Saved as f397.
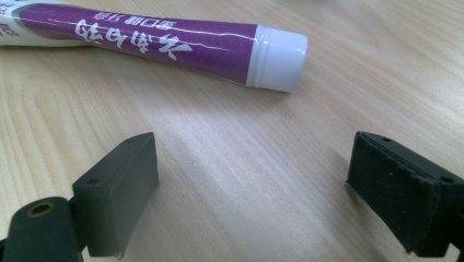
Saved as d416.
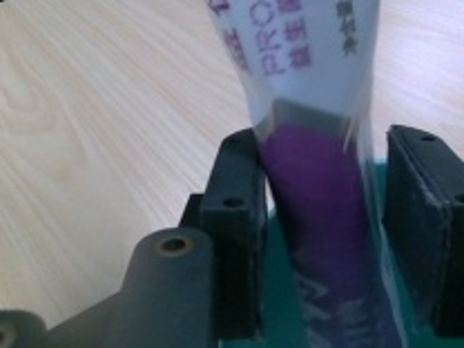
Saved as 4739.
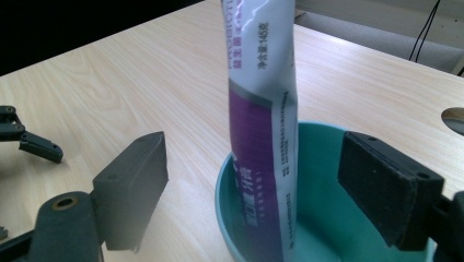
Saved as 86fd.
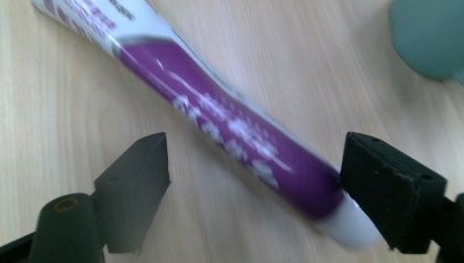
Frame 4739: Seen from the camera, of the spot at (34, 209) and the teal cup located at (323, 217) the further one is the spot at (34, 209).
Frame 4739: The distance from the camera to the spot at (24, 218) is 21.8 centimetres.
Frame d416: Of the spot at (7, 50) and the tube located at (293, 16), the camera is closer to the tube located at (293, 16).
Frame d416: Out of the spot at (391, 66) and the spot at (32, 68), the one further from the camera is the spot at (32, 68).
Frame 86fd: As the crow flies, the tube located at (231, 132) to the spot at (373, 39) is 12.3 centimetres.
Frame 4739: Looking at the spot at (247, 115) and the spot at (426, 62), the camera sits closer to the spot at (247, 115).
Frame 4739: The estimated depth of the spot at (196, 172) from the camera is 23.5 centimetres.
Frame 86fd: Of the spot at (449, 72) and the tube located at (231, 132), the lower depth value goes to the tube located at (231, 132).
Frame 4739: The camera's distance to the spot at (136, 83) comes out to 35.4 centimetres.
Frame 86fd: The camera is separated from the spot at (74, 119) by 11.9 centimetres.
